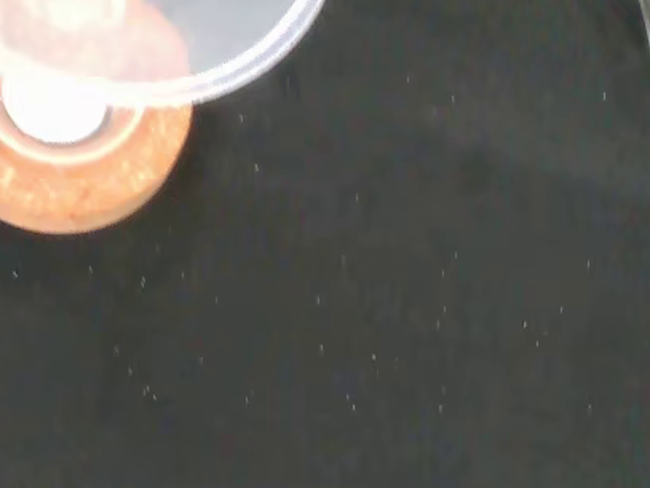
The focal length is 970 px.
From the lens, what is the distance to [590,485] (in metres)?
0.352

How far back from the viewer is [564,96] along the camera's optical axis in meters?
0.379

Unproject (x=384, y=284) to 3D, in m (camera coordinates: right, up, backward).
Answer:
(0.021, -0.014, -0.342)

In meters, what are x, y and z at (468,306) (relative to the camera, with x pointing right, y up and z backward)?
(0.052, -0.023, -0.350)

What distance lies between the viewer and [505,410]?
0.347 metres

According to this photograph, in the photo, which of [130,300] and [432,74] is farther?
[432,74]

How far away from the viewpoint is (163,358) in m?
0.314

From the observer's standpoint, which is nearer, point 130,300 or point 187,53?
point 187,53

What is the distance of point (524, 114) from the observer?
0.372m

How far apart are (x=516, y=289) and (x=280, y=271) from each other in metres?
0.089

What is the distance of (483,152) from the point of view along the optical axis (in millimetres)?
364

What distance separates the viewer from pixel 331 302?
335mm

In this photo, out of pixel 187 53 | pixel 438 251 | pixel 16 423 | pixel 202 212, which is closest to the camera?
pixel 187 53

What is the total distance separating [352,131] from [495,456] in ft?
0.413

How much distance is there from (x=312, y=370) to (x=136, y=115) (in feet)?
0.337

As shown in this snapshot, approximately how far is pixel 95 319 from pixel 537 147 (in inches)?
6.93

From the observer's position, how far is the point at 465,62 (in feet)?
1.209

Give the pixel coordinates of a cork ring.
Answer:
(58, 166)

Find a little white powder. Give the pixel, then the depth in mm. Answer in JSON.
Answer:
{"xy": [51, 112], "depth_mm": 292}
